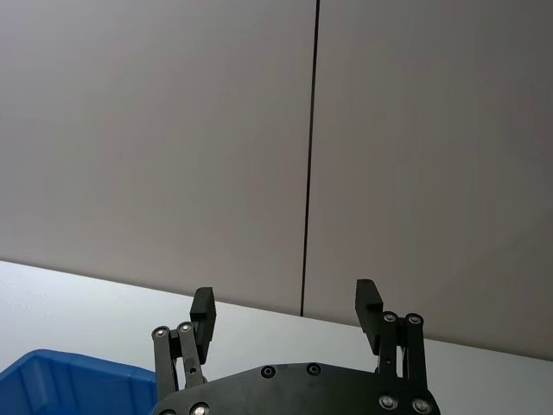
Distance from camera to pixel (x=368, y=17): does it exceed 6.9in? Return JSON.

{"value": true}

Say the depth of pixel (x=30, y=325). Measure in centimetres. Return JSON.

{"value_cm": 51.4}

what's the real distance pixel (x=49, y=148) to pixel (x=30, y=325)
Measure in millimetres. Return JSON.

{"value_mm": 298}

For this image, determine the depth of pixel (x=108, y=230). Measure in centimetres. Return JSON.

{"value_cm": 61.7}

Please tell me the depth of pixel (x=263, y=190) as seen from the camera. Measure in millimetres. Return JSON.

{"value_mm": 507}

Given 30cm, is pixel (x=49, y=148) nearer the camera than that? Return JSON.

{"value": false}

